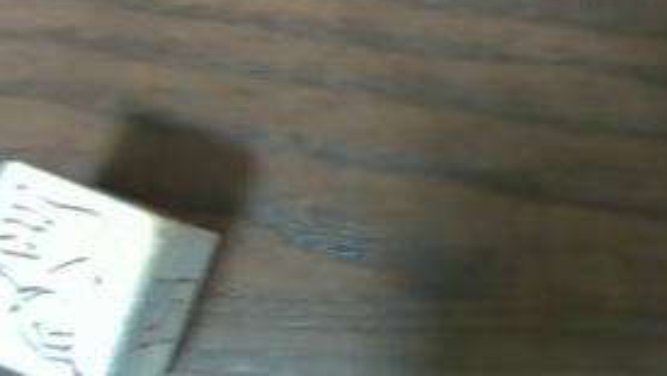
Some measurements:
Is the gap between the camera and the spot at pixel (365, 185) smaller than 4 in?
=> No.
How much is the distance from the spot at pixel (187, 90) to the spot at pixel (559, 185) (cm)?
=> 7.7 cm.
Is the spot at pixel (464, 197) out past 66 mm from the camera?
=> Yes.
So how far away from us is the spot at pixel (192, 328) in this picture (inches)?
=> 6.2 in.
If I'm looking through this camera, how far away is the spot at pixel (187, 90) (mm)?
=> 164 mm.
